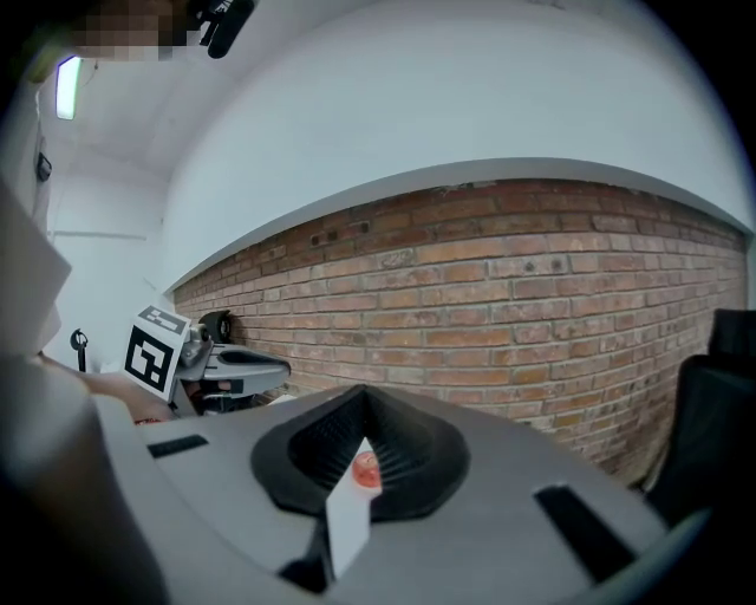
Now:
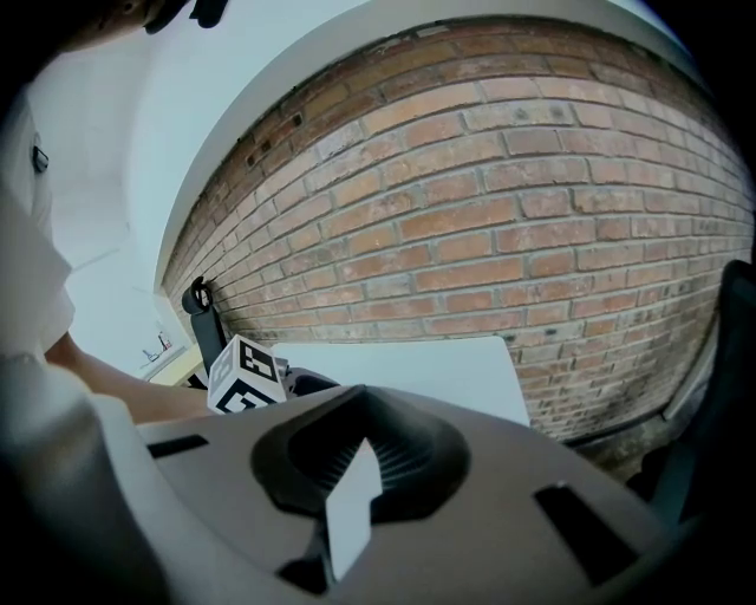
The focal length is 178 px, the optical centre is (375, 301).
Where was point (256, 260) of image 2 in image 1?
[294, 321]
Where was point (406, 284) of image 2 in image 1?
[421, 376]
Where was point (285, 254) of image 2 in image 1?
[324, 326]
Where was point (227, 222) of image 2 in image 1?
[274, 278]
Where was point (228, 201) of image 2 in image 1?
[282, 262]
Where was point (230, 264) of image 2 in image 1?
[264, 312]
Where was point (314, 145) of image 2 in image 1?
[374, 255]
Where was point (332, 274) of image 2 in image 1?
[362, 355]
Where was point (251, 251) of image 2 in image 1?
[290, 311]
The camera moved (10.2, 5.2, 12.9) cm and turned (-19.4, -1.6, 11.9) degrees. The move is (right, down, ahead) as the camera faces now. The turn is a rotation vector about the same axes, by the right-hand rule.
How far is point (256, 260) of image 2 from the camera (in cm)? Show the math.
Same point in image 1: (294, 321)
Lens distortion: too large to triangulate
Estimated depth ≈ 52.8 cm
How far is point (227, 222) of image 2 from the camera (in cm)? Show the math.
Same point in image 1: (274, 278)
Lens distortion: too large to triangulate
Estimated depth ≈ 50.3 cm
